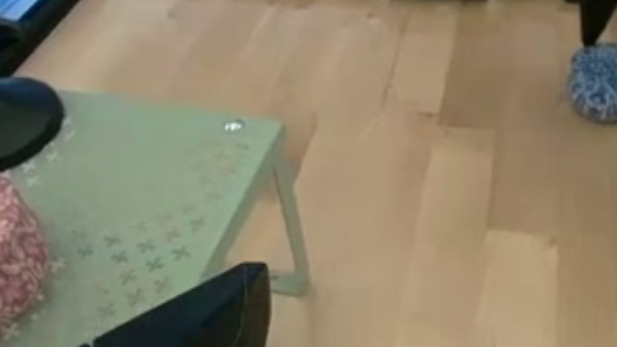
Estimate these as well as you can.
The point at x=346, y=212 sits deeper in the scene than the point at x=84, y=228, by 16.9 cm.
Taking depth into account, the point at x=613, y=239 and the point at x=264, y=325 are 38.3 cm apart.
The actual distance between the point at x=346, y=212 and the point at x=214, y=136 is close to 16.2 cm.
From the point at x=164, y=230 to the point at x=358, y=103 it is 28.9 cm.
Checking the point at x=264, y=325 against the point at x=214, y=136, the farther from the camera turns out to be the point at x=214, y=136.
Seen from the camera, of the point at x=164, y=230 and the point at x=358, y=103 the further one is the point at x=358, y=103.
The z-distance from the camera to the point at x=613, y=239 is 42.7 cm.
